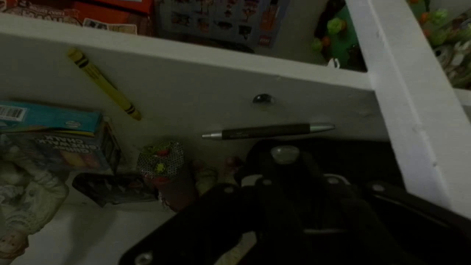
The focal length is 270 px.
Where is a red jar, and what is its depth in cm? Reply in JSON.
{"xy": [160, 158], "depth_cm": 27.5}
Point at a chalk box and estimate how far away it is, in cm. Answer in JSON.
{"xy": [62, 147], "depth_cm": 26.4}
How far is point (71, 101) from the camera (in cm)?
25.1
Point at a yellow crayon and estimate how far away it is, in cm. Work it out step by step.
Pixel: (104, 85)
Edges: (69, 49), (140, 118)
Size in pixels = sqrt((140 - 69)**2 + (118 - 49)**2) = 99 px
Physical size ~ 8.4 cm
Distance = focal length * physical size / size in pixels = 270 * 8.4 / 99 = 22.9 cm
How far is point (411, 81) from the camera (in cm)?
20.1
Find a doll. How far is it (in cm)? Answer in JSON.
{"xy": [31, 195], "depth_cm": 32.9}
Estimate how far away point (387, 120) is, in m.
0.210
